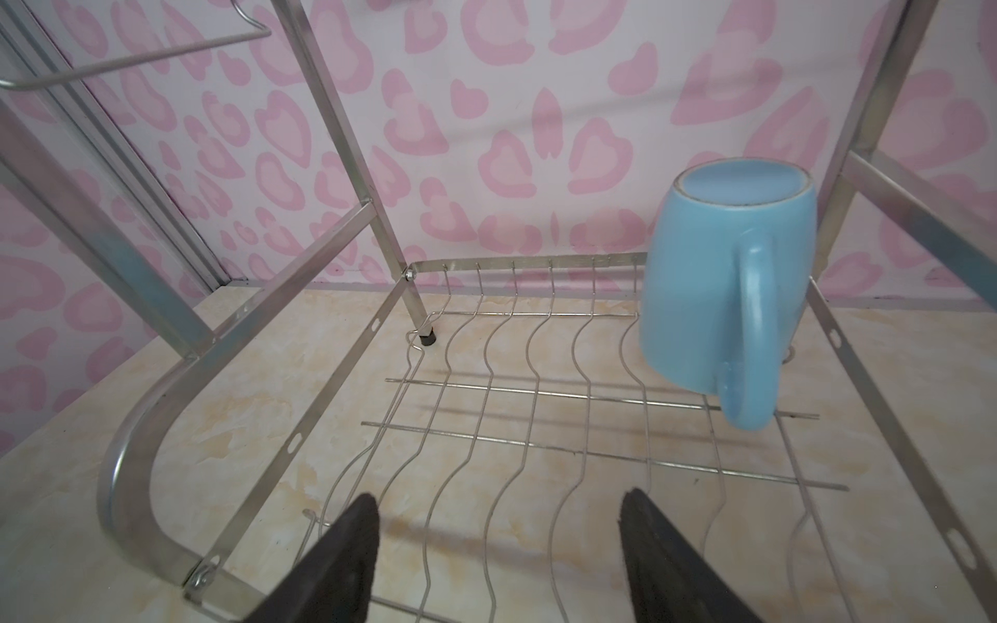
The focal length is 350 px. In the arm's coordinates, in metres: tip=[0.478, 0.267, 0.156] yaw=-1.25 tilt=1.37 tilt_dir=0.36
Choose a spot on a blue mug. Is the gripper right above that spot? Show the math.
Blue mug: at (723, 291)
Where the gripper would land: below the picture
Offset right in the picture ≈ 0.110 m
Offset up in the picture ≈ 0.094 m
Picture right, in the arm's axes = (cos(yaw), sin(yaw)) = (cos(-1.25), sin(-1.25)) = (0.315, -0.949)
Picture up, in the arm's axes = (-sin(yaw), cos(yaw)) = (0.949, 0.315)
Move = offset right · picture right + offset up · picture up = 0.110 · (0.315, -0.949) + 0.094 · (0.949, 0.315) = (0.124, -0.075) m
New position = tip + move = (0.478, 0.267) + (0.124, -0.075) = (0.602, 0.192) m
Distance to move = √(0.124² + (-0.075)²) = 0.145 m
Lined up (within 0.02 m)? 0.145 ≥ 0.02, so no
